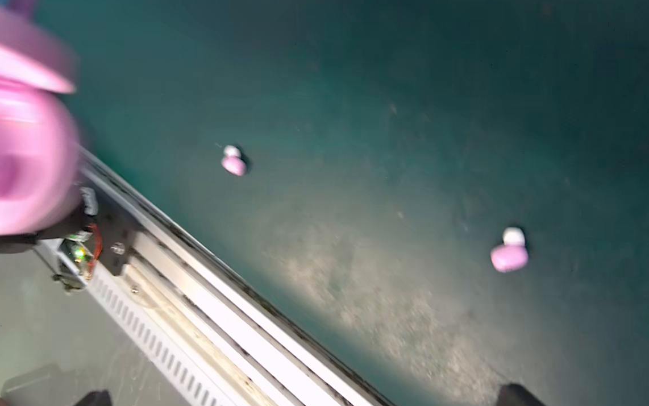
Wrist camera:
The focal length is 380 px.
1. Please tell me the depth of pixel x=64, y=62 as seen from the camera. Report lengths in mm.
86 mm
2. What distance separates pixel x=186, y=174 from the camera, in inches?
15.9 in
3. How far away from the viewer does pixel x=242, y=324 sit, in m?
0.370 m
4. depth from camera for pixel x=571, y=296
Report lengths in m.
0.263 m
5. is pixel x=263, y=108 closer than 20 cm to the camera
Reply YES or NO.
NO
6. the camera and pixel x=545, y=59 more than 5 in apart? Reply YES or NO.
YES
